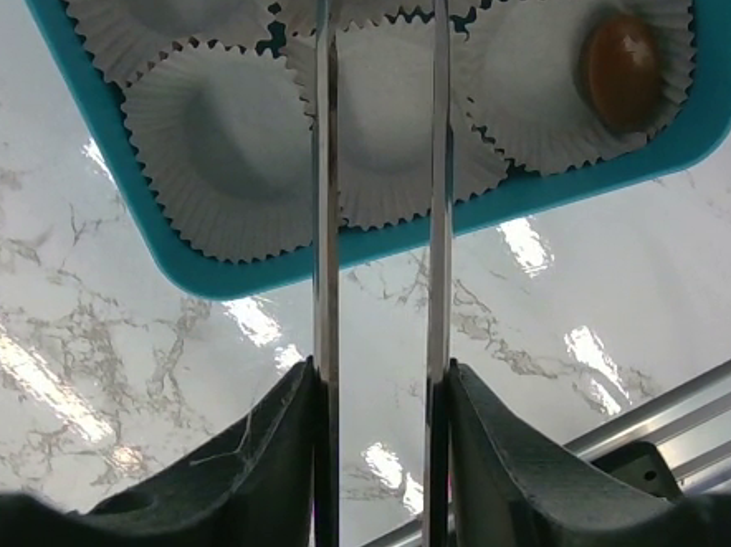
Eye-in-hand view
From the blue box at pixel 262,270 to the surface at 275,144 it is 5 cm.
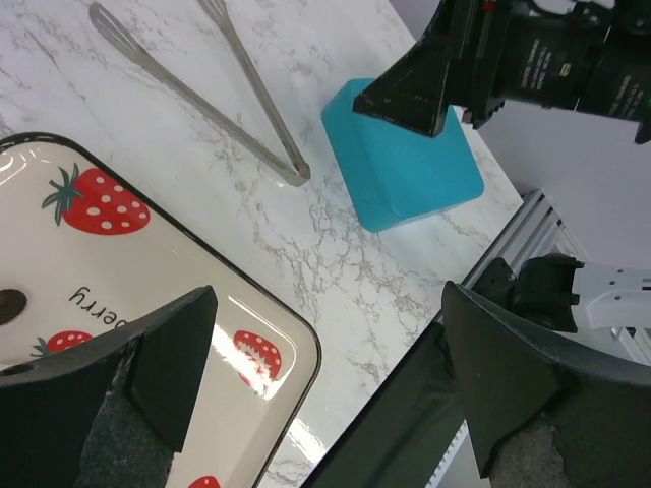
From the tray at pixel 229,295 to the surface at 413,331 it is 24 cm.
